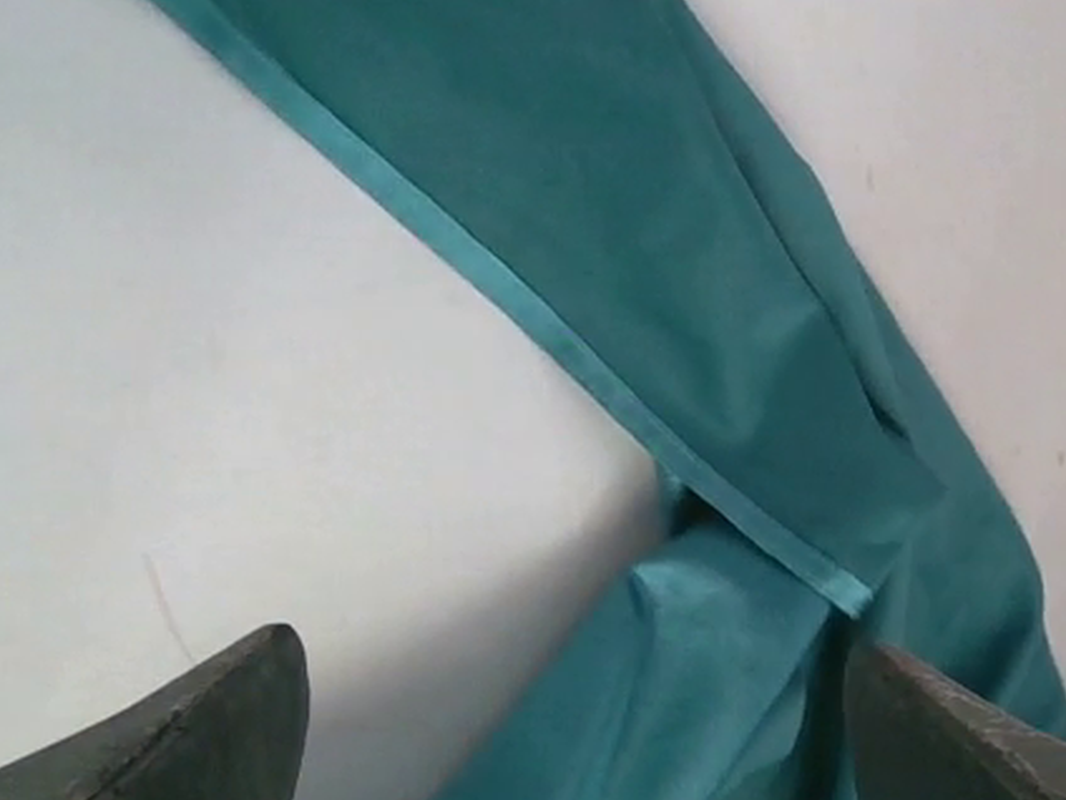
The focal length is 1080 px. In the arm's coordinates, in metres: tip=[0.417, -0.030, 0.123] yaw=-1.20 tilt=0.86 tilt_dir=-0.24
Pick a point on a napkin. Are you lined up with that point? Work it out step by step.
Napkin: pixel (715, 433)
Where the gripper would land if lowered straight down: (294, 528)
Offset right in the picture: about 0.106 m
Offset up in the picture: about 0.016 m
Picture right, in the arm's axes = (cos(yaw), sin(yaw)) = (cos(-1.20), sin(-1.20)) = (0.362, -0.932)
Picture up, in the arm's axes = (-sin(yaw), cos(yaw)) = (0.932, 0.362)
Move = offset right * picture right + offset up * picture up = 0.106 * (0.362, -0.932) + 0.016 * (0.932, 0.362) = (0.053, -0.093) m
New position = tip + move = (0.417, -0.030) + (0.053, -0.093) = (0.470, -0.123) m
Length of the move = sqrt(0.053^2 + (-0.093)^2) = 0.107 m
Lined up (within 0.02 m)? 0.107 >= 0.02, so no
